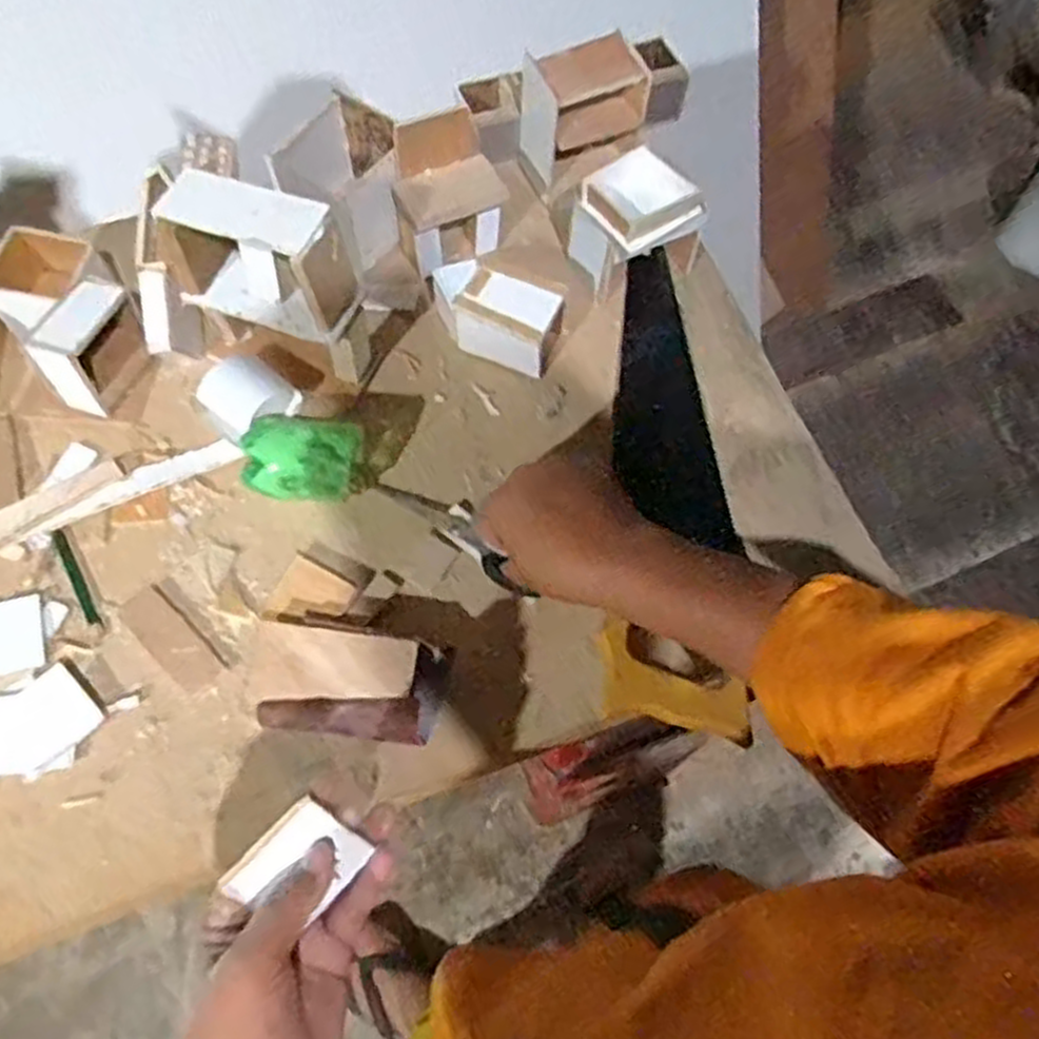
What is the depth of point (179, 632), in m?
0.56
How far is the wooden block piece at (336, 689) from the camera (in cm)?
53.6
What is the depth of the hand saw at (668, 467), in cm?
61.2
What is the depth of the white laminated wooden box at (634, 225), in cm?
66.4
